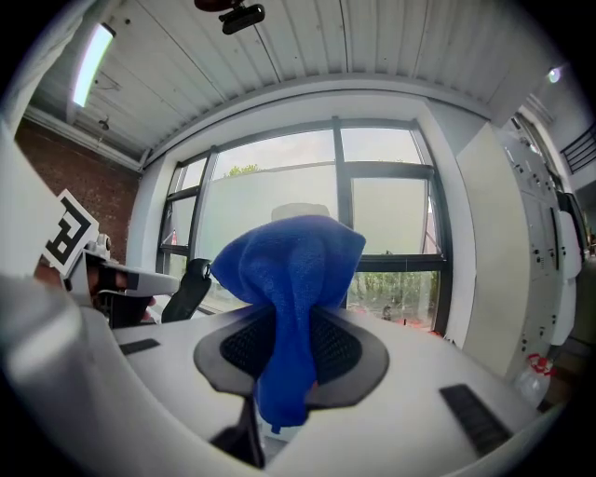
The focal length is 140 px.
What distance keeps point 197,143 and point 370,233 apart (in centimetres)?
247.1

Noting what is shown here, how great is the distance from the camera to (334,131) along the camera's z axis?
1221 millimetres

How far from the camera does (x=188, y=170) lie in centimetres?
192.8

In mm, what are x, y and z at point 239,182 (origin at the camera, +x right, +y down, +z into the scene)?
(-662, -618, 1511)

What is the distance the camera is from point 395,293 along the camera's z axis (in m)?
1.019

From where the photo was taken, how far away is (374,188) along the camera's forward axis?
1149 mm

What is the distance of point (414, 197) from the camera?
1056mm

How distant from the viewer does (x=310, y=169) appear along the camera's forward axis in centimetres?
130.5

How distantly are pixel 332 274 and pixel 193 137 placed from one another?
2459mm

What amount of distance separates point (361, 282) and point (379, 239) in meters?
0.392

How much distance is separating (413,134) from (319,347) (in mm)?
2018

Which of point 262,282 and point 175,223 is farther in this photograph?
point 175,223

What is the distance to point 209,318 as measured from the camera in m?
0.064

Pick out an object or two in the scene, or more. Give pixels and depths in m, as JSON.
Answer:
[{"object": "cloth", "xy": [289, 298], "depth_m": 0.094}]

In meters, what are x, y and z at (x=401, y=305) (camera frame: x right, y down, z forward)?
(0.918, 0.611, 0.993)

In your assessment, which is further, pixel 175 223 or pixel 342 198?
pixel 175 223

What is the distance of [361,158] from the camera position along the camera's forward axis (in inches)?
47.80
